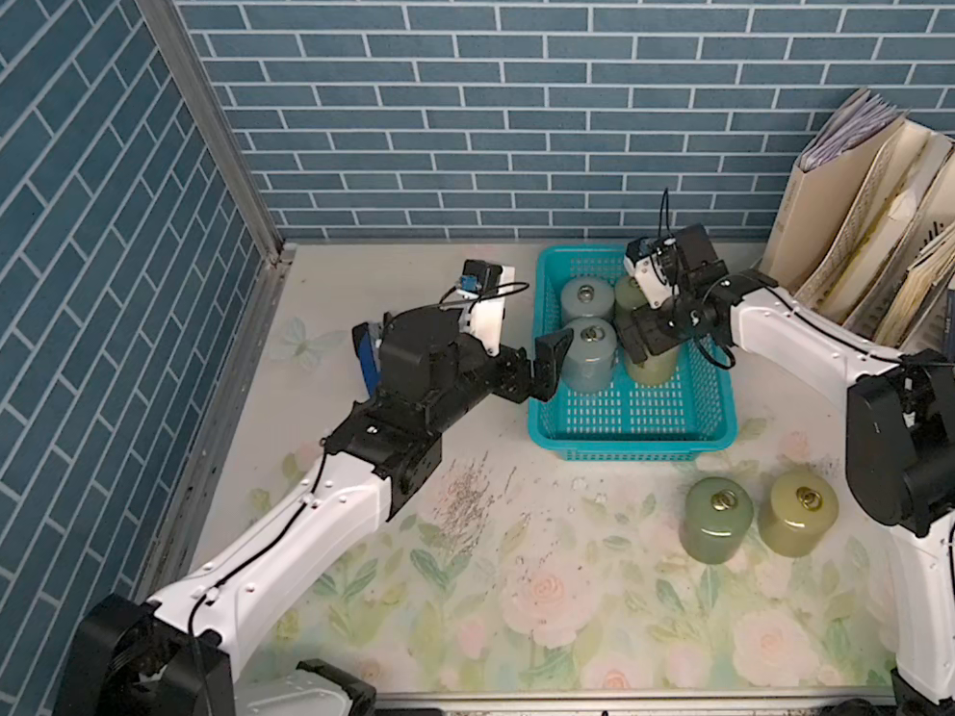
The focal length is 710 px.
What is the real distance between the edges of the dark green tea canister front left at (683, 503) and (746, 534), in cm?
8.3
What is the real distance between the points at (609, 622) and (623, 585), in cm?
4.6
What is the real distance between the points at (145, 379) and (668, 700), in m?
0.758
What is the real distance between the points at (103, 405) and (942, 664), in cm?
93.3
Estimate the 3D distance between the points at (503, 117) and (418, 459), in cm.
63.3
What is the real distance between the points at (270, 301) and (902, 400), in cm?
98.3
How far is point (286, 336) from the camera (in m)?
1.114
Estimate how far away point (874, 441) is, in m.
0.564
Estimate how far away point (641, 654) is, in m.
0.818
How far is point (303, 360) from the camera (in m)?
1.082
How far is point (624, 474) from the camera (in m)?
0.959
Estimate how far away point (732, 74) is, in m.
1.029
